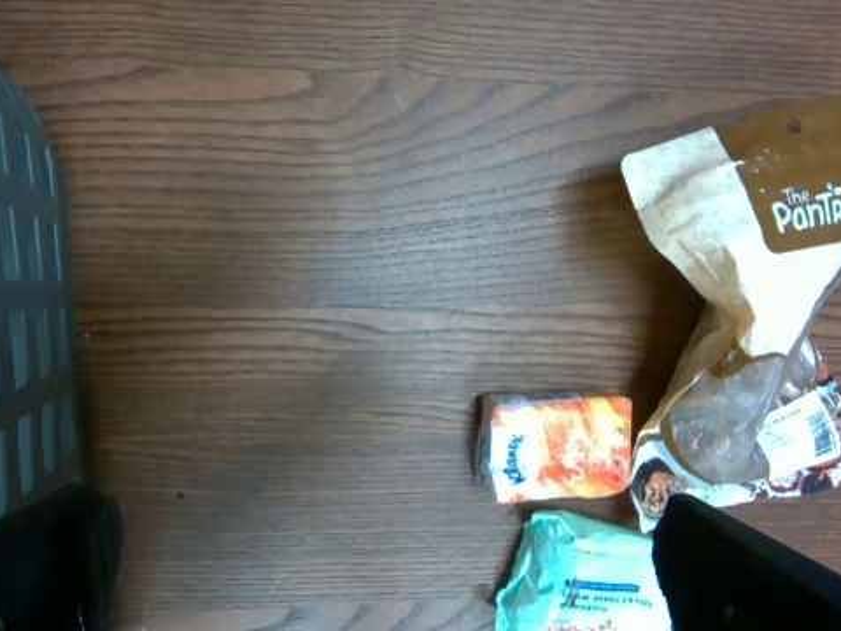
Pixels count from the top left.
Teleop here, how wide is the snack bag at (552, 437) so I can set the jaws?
54 mm

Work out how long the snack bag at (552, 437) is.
79 mm

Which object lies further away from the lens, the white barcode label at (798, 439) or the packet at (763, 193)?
the white barcode label

